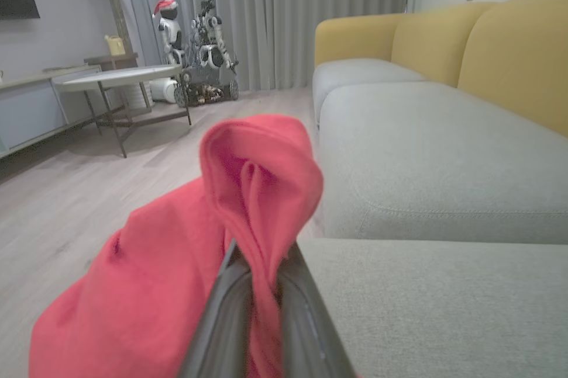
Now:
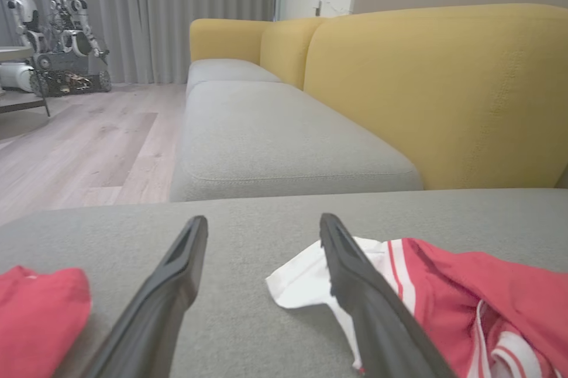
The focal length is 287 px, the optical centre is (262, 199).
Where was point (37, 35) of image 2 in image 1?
[180, 53]
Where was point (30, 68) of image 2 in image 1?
[174, 82]
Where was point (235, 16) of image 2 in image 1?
[361, 12]
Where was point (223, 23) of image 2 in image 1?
[351, 21]
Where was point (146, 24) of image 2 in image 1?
[271, 32]
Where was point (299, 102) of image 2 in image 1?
[469, 107]
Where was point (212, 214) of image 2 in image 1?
[434, 269]
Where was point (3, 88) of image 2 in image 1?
[153, 100]
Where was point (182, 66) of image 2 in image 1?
[303, 69]
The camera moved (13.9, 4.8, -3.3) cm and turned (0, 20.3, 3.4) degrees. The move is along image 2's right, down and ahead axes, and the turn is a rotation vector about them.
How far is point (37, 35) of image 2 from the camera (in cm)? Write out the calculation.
Match in image 1: (180, 53)
Lens distortion: too large to triangulate
Depth ≈ 263.5 cm
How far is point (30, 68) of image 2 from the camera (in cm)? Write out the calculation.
Match in image 1: (174, 82)
Lens distortion: too large to triangulate
Depth ≈ 247.4 cm
